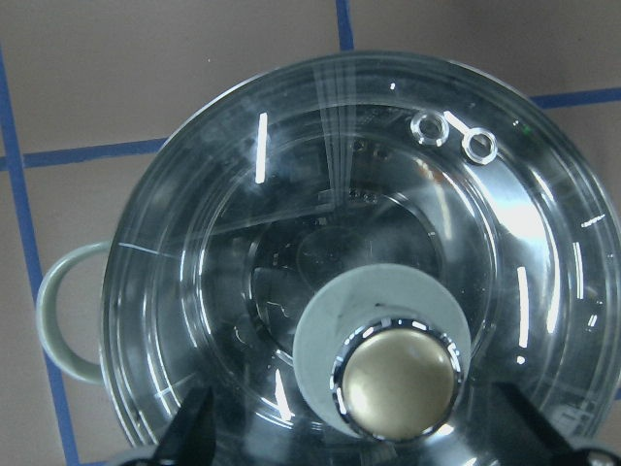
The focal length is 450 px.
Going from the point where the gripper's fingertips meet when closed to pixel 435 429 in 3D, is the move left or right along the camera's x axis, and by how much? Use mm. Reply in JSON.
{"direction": "right", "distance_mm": 28}

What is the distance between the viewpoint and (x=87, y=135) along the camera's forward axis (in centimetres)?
31.9

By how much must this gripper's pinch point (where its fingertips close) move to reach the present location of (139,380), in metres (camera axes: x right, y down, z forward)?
(-0.094, 0.011, 0.050)

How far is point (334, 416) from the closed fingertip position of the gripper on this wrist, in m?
0.013

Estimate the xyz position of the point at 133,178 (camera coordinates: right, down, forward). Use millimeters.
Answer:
(-131, -39, 325)

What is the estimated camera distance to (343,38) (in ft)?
1.050

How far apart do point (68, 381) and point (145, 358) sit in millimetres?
173

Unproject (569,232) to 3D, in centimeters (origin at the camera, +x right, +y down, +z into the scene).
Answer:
(12.1, 0.0, 21.3)

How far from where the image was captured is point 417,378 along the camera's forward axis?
145mm

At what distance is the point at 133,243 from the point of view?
201 millimetres

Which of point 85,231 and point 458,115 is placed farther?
point 85,231

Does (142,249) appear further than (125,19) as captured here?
No

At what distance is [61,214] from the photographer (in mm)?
325

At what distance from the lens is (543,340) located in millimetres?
228

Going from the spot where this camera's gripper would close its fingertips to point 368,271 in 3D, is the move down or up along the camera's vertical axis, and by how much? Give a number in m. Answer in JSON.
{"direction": "up", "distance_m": 0.044}

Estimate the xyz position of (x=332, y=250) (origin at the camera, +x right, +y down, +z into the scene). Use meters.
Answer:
(0.012, 0.012, 0.299)

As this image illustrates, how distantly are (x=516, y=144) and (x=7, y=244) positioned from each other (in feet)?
1.122

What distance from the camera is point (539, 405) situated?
224 millimetres

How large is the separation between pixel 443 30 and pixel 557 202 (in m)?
0.173

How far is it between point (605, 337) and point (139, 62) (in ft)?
1.072

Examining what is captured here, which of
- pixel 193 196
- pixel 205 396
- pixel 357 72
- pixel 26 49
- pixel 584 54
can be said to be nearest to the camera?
pixel 205 396

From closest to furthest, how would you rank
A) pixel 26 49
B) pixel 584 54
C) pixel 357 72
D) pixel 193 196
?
1. pixel 357 72
2. pixel 193 196
3. pixel 26 49
4. pixel 584 54

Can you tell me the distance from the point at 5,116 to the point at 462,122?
1.004 feet

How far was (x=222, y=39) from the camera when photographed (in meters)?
0.315

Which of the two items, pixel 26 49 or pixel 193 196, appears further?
pixel 26 49

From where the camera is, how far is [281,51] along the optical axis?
31.9cm

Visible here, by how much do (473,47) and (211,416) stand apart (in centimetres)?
30.5
